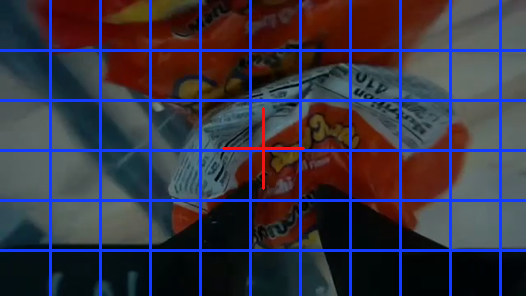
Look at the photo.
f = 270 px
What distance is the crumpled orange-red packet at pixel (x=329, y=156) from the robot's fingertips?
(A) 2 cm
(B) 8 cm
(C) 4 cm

A

